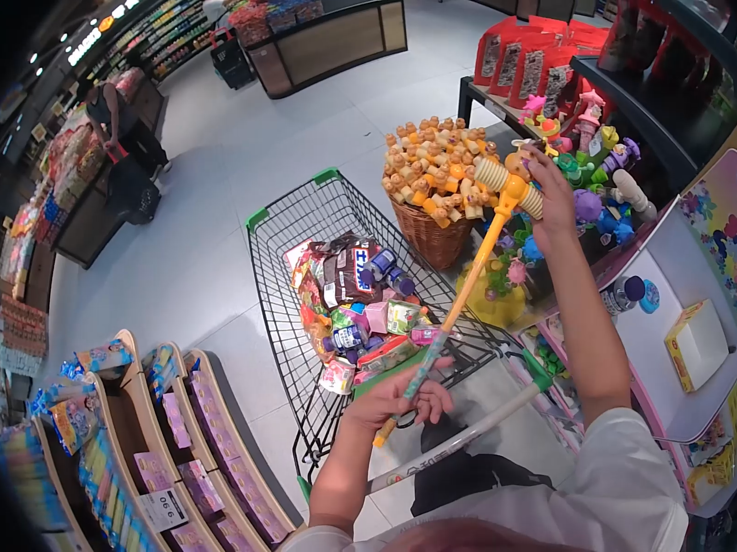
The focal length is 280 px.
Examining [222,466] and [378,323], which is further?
[222,466]

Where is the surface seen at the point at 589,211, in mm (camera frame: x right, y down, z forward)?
(368, -114, 363)

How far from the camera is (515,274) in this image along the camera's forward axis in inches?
29.28

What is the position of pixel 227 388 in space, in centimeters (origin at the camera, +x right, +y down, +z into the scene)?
(-80.5, 61.9, 135.7)

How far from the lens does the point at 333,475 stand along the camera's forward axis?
14.27 inches

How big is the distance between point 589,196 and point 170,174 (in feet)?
9.357

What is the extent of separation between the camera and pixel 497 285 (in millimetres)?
1133

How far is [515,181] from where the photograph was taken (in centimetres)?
31.1

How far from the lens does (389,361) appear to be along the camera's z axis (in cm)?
77.7

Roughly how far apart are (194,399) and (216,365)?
0.296 m

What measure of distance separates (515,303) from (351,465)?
1.160m

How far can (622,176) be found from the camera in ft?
1.013

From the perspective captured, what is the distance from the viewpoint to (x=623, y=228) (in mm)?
380

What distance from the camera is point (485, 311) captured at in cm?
126.3

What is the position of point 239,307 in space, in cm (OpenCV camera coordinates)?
(-81.6, 19.0, 164.3)

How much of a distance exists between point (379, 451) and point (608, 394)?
1210 millimetres

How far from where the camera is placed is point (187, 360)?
1280mm

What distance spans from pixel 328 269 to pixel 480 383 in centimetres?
83.2

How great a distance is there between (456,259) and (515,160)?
1.051m
